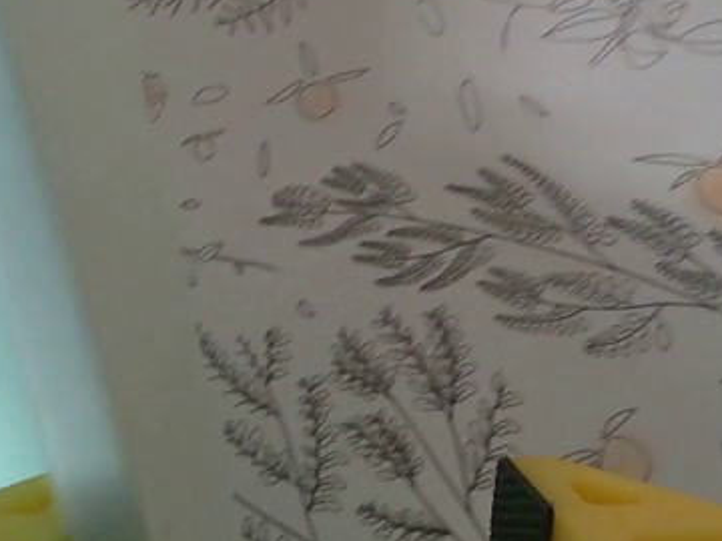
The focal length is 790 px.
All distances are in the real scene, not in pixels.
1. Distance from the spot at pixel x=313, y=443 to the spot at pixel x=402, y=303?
3.4 centimeters
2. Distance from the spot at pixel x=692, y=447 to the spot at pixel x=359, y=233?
7.7 centimeters
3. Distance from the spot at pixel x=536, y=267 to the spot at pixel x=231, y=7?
9.6 centimeters
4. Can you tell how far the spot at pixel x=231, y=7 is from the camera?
18.8 centimeters
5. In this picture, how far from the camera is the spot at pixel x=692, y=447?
15.7 centimeters
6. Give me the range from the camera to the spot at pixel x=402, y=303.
16.7 centimeters
